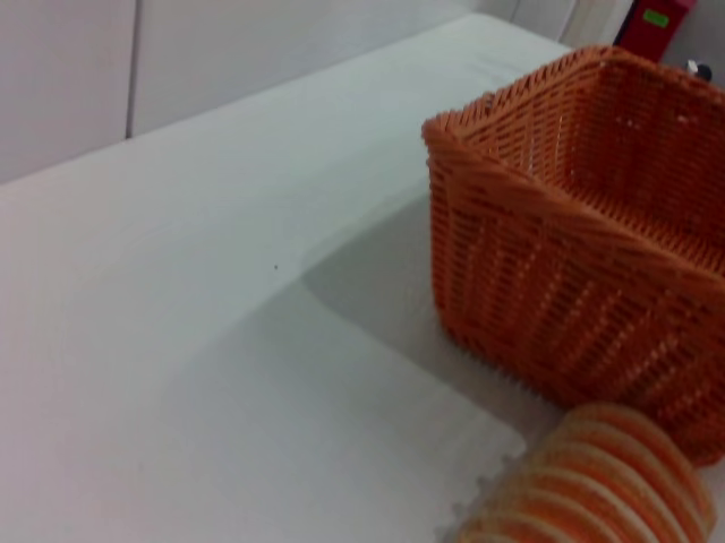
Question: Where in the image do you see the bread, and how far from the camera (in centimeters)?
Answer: (600, 476), 22.9 cm

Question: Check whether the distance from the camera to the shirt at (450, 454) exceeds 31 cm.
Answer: Can't see any shirt.

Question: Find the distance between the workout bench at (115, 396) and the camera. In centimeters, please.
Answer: Can't see any workout bench.

